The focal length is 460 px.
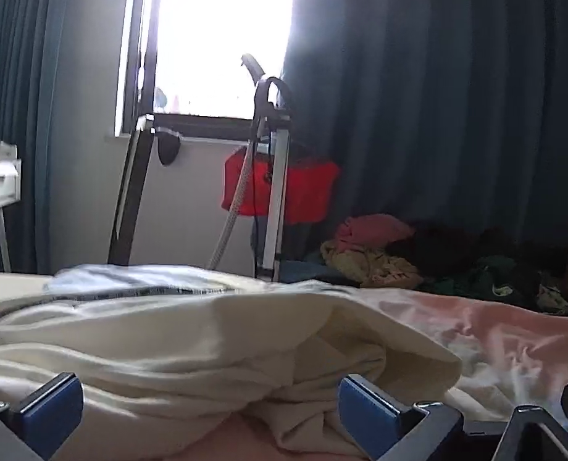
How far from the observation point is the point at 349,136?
1773 mm

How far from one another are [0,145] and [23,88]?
28.0 centimetres

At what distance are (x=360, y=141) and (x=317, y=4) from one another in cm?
57.0

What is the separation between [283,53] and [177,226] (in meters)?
0.827

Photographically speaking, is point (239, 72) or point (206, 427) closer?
point (206, 427)

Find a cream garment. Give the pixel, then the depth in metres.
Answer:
(182,340), 0.429 metres

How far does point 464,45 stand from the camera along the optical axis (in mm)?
1684

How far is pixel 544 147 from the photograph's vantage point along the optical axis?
5.894 feet

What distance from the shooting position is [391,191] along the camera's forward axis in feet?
5.977

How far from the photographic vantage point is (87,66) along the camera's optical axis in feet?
5.755

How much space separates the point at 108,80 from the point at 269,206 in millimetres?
1015

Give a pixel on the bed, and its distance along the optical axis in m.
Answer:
(546, 352), 0.677 m

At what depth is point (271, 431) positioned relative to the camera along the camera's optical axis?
0.420 metres

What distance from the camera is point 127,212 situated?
1.110 meters

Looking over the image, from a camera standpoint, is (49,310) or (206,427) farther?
(49,310)

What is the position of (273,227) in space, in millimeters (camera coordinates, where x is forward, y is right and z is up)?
(1314, -29, 9)

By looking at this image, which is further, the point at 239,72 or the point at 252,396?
the point at 239,72

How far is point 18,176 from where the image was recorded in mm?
1616

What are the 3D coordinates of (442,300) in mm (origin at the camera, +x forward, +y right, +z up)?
(791, 288, -119)
